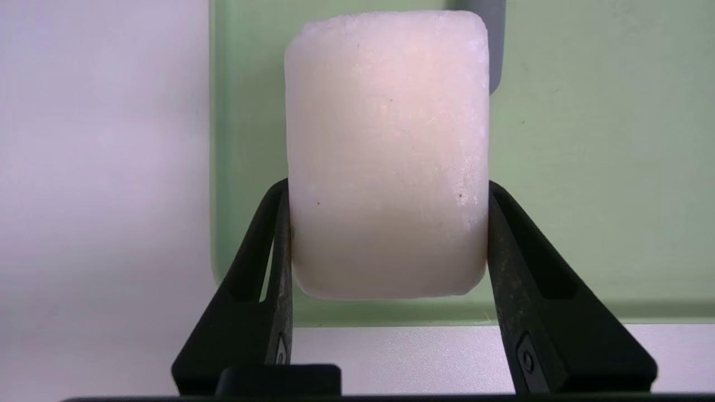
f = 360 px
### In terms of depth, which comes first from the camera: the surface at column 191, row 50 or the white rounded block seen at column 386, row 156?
The white rounded block seen at column 386, row 156 is closest.

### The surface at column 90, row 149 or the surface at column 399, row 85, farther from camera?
The surface at column 90, row 149 is more distant.

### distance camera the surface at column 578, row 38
I'd estimate 7.4 in.

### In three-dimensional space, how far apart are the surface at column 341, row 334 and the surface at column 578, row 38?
About 7.9 in.

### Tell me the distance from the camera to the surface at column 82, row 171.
It's roughly 8.1 in from the lens.

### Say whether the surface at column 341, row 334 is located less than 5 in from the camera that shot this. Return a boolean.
False

